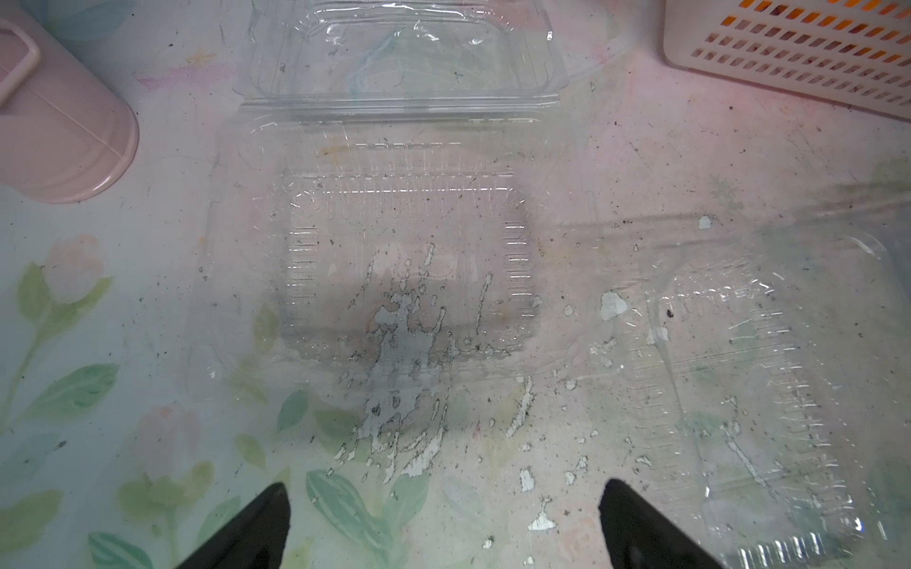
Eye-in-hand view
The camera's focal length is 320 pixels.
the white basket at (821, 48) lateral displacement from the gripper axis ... 0.264 m to the right.
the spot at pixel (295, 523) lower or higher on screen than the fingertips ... Lower.
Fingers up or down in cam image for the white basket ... Up.
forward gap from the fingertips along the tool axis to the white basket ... 0.215 m.
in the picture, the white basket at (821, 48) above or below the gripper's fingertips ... Above.
